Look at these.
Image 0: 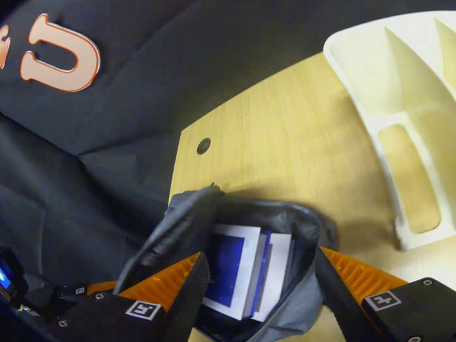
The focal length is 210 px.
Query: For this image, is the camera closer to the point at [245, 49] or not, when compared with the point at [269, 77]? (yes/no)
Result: Yes
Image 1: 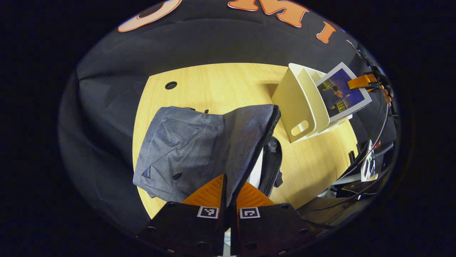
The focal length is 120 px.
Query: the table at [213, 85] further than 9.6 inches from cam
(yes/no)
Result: Yes
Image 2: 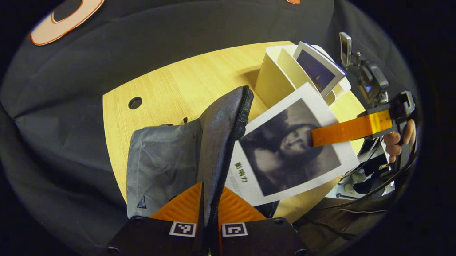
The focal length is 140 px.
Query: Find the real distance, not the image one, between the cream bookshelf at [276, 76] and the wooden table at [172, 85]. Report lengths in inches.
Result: 13 inches
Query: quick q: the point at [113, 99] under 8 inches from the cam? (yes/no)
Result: No
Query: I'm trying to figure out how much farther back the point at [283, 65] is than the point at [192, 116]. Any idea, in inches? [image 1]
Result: 9 inches
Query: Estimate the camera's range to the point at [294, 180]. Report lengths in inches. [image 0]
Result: 14 inches
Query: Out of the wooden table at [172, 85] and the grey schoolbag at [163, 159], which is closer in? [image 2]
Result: The grey schoolbag
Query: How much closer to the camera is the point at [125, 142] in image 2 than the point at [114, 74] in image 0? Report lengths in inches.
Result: 4 inches
